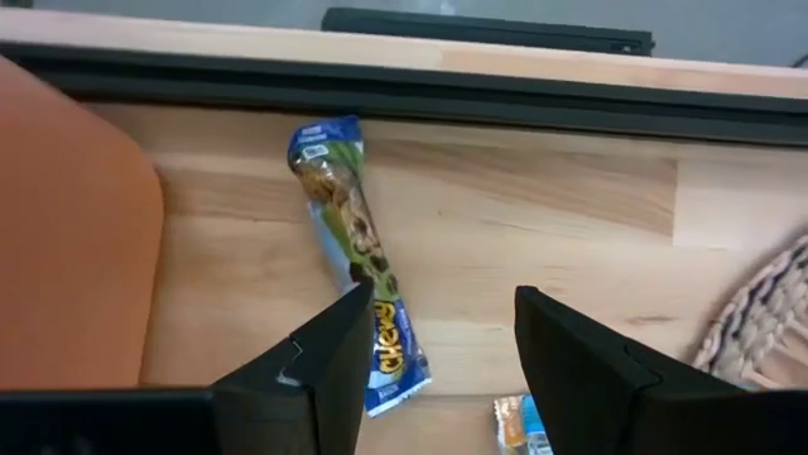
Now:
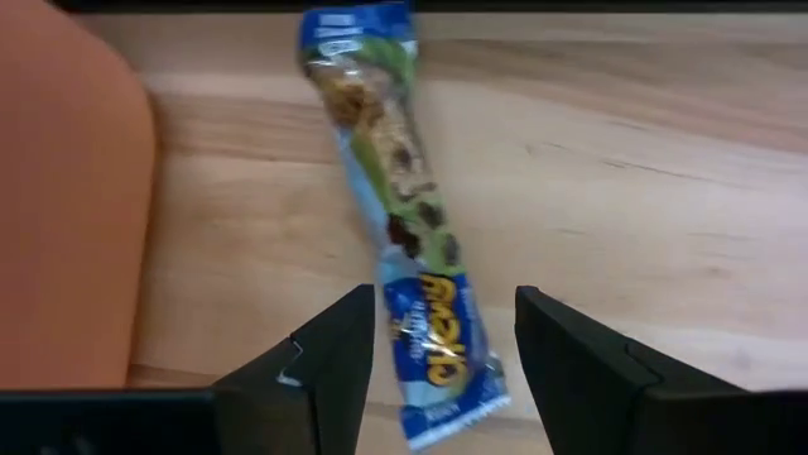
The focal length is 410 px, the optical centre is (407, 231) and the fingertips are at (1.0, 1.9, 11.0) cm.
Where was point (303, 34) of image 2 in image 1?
[292, 142]
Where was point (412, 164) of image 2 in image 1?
[367, 231]
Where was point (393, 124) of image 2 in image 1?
[354, 205]
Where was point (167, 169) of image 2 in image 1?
[170, 227]
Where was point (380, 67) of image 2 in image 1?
[344, 166]
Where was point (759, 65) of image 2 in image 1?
[571, 164]
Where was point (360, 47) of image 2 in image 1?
[329, 151]
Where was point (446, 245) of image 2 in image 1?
[389, 282]
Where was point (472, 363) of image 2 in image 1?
[407, 357]
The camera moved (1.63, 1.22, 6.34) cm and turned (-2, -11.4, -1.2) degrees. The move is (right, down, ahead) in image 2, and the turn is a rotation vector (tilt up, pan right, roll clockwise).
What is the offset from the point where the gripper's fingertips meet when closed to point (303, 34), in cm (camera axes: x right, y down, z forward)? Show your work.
In image 1: (292, 142)
Lens distortion: small
Without the rotation = (292, 142) rotated by (2, 11.4, 1.2) degrees = (378, 129)
Shift in y = 129 − 34 = 95 px
Pixels from centre = 129 − 231 = -102 px
Depth = (focal length × move down − pixels from centre × move ahead) ÷ shift = (410 × 1.22 − (-102) × 6.34) ÷ 95 = (500.2 − (-646.68)) ÷ 95 = 1146.88 ÷ 95 = 12.1 cm
Right of the camera = (x − centre x) × depth ÷ focal length = (303 − 407) × 12.1 ÷ 410 = -3.1 cm
Down from the camera = (y − centre y) × depth ÷ focal length = (34 − 231) × 12.1 ÷ 410 = -5.8 cm
Offset = (right, down, depth) − fingertips = (-3.1, -5.8, 12.1) − (1.0, 1.9, 11.0) = (-4.1, -7.7, 1.1) cm
Would closing now pinch that exact spot? no
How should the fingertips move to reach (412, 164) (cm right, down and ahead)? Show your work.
In image 1: (367, 231)
Lens distortion: small
Without the rotation = (367, 231) rotated by (2, 11.4, 1.2) degrees = (449, 217)
Shift in y = 217 − 164 = 53 px
Pixels from centre = 217 − 231 = -14 px
Depth = (focal length × move down − pixels from centre × move ahead) ÷ shift = (410 × 1.22 − (-14) × 6.34) ÷ 53 = (500.2 − (-88.76)) ÷ 53 = 588.96 ÷ 53 = 11.1 cm
Right of the camera = (x − centre x) × depth ÷ focal length = (412 − 407) × 11.1 ÷ 410 = 0.1 cm
Down from the camera = (y − centre y) × depth ÷ focal length = (164 − 231) × 11.1 ÷ 410 = -1.8 cm
Offset = (right, down, depth) − fingertips = (0.1, -1.8, 11.1) − (1.0, 1.9, 11.0) = (-0.9, -3.7, 0.1) cm
Would closing now pinch that exact spot? no
